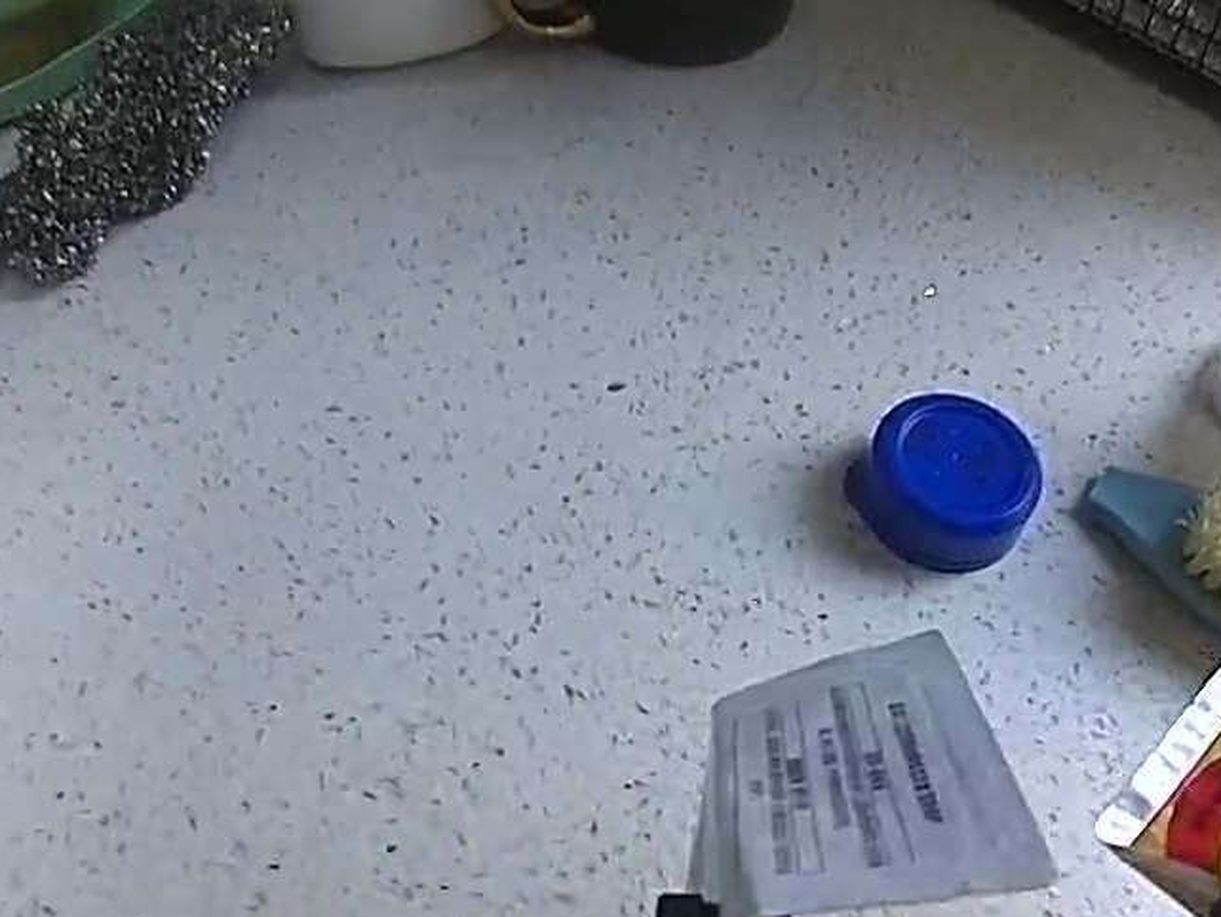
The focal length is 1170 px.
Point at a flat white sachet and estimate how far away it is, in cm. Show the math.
Location: (873, 779)
Endpoints: (703, 807), (1005, 758)
Size in pixels = √((1005 - 703)² + (807 - 758)²) = 306 px
Physical size ≈ 3.3 cm
Depth = focal length · physical size / size in pixels = 1170 · 3.3 / 306 = 12.6 cm
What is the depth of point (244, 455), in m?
0.285
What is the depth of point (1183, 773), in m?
0.172
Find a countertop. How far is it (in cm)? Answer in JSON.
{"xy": [318, 527], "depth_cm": 27.7}
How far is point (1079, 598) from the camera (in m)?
0.284
